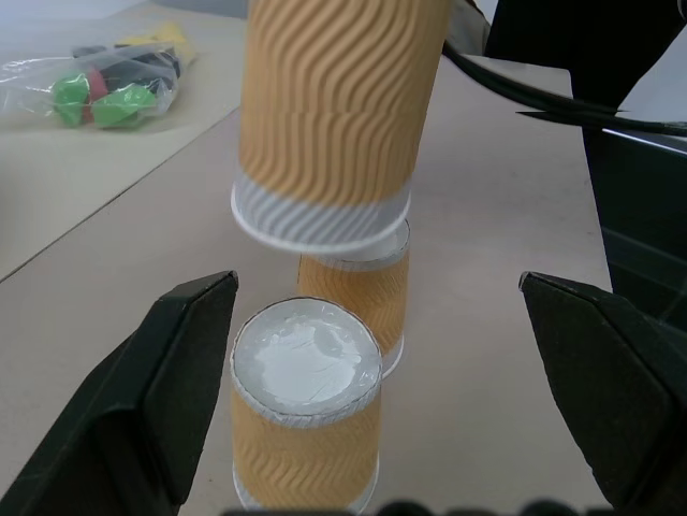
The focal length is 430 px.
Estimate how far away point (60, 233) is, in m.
0.302
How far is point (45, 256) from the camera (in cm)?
28.3
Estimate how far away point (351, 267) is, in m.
0.180
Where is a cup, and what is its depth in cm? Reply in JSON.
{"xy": [306, 359], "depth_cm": 13.8}
